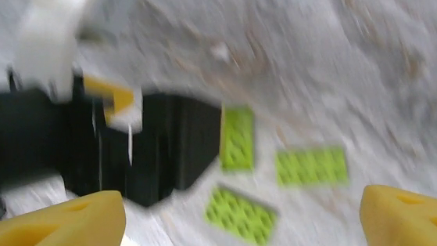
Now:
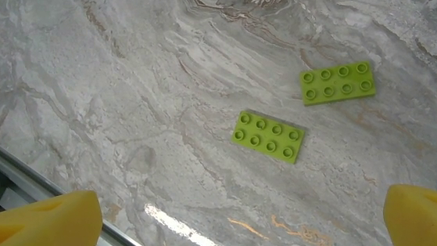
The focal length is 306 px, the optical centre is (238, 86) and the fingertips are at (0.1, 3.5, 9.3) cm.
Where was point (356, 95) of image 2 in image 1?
[328, 181]
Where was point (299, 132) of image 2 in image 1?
[271, 215]
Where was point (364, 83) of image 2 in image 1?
[337, 171]
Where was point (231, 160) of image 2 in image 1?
[202, 237]
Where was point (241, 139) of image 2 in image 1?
[213, 218]
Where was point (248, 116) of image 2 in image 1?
[221, 194]
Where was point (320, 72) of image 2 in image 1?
[295, 155]
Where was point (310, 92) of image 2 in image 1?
[284, 174]
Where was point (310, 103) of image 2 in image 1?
[284, 184]
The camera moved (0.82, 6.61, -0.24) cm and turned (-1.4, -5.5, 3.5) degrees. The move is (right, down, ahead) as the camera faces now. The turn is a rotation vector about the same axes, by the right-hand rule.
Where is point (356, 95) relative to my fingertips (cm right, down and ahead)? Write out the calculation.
Same point in image 1: (328, 181)
Lens distortion: small
Without the rotation = (328, 181) rotated by (1.4, 5.5, -3.5) degrees = (366, 169)
Disparity in y = 169 - 95 = 74 px
Pixels from centre = 169 - 86 = 83 px
Depth = (focal length * move down - pixels from centre * move ahead) / disparity = (306 * 6.61 - 83 * (-0.24)) / 74 = (2022.66 - (-19.92)) / 74 = 2042.58 / 74 = 27.6 cm
Right of the camera = (x - centre x) * depth / focal length = (356 - 238) * 27.6 / 306 = 10.6 cm
Down from the camera = (y - centre y) * depth / focal length = (95 - 86) * 27.6 / 306 = 0.8 cm
From the fingertips = (right, down, depth) - fingertips = (10.6, 0.8, 27.6) - (0.1, 3.5, 9.3) = (10.5, -2.7, 18.3) cm
Between the fingers? no
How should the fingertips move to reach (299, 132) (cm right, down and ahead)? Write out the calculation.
Same point in image 1: (271, 215)
Lens distortion: small
Without the rotation = (271, 215) rotated by (1.4, 5.5, -3.5) degrees = (308, 205)
Disparity in y = 205 - 132 = 73 px
Pixels from centre = 205 - 86 = 119 px
Depth = (focal length * move down - pixels from centre * move ahead) / disparity = (306 * 6.61 - 119 * (-0.24)) / 73 = (2022.66 - (-28.56)) / 73 = 2051.22 / 73 = 28.1 cm
Right of the camera = (x - centre x) * depth / focal length = (299 - 238) * 28.1 / 306 = 5.6 cm
Down from the camera = (y - centre y) * depth / focal length = (132 - 86) * 28.1 / 306 = 4.2 cm
From the fingertips = (right, down, depth) - fingertips = (5.6, 4.2, 28.1) - (0.1, 3.5, 9.3) = (5.5, 0.7, 18.8) cm
Between the fingers? no
